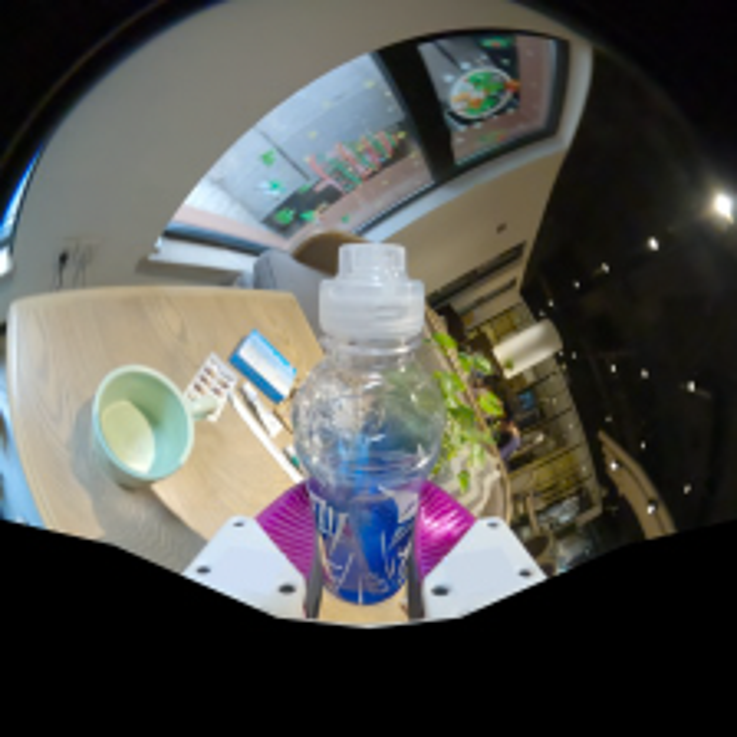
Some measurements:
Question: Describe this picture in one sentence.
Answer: A gripper with magenta fingers holds a clear plastic bottle with a blue label in front of a wooden table with a pale green mug on it, with windows and a dark ceiling dotted with lights in the background.

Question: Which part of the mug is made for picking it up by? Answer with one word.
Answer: Handle

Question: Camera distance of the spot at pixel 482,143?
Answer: 113.3 cm

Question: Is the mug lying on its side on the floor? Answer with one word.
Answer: No

